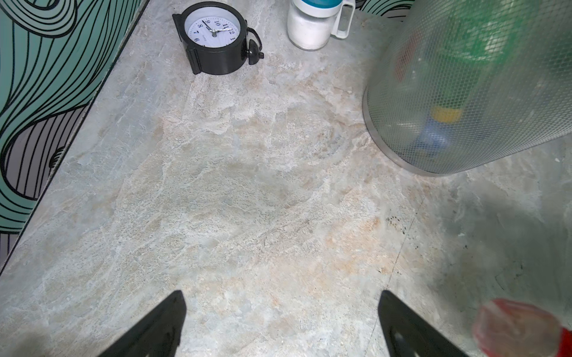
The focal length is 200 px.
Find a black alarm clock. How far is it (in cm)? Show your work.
Position in the image: (211, 26)
Edge pixels: (184, 48), (247, 26)
Size in pixels = √((247 − 184)² + (48 − 26)²) = 67 px
Real size ≈ 10.6 cm
Depth = focal length × real size / size in pixels = 200 × 10.6 / 67 = 31.6 cm
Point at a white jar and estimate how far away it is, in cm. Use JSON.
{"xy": [312, 15], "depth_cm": 31.9}
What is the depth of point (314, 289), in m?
0.258
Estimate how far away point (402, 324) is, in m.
0.076
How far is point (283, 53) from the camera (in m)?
0.368
